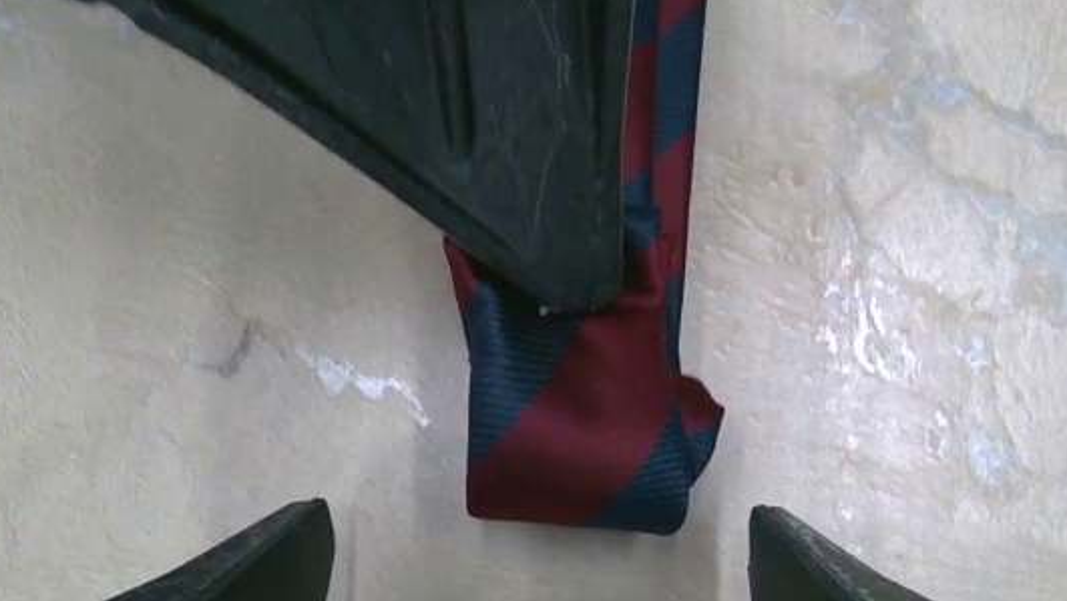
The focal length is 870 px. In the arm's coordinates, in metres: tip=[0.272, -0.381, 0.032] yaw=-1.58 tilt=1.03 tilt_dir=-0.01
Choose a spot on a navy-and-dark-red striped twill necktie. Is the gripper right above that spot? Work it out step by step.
Navy-and-dark-red striped twill necktie: pixel (595, 423)
Where the gripper would land: (537, 525)
Error right in the image ≈ 0.010 m
Error up in the image ≈ 0.016 m
Image right, in the arm's axes = (cos(yaw), sin(yaw)) = (cos(-1.58), sin(-1.58)) = (-0.009, -1.000)
Image up, in the arm's axes = (-sin(yaw), cos(yaw)) = (1.000, -0.009)
Move = error right · image right + error up · image up = 0.010 · (-0.009, -1.000) + 0.016 · (1.000, -0.009) = (0.016, -0.010) m
Goal = tip + move = (0.272, -0.381) + (0.016, -0.010) = (0.288, -0.391) m
Distance to move = √(0.016² + (-0.010)²) = 0.019 m
Lined up (within 0.02 m)? 0.019 < 0.02, so yes
